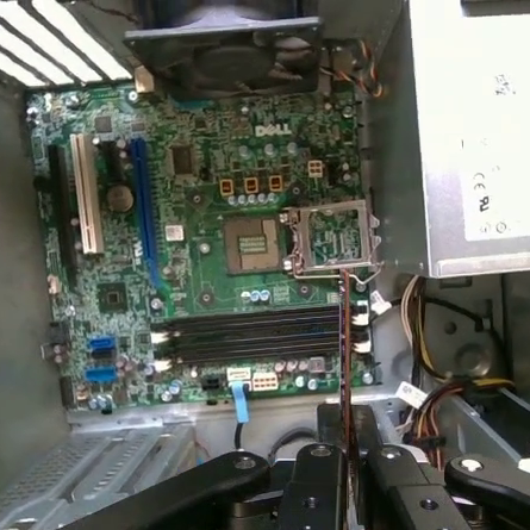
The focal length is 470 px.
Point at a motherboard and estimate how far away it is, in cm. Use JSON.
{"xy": [206, 223], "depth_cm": 35.7}
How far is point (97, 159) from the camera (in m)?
0.350
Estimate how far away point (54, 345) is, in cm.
35.4
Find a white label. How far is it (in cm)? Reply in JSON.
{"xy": [412, 396], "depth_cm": 34.5}
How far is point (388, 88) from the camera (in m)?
0.268
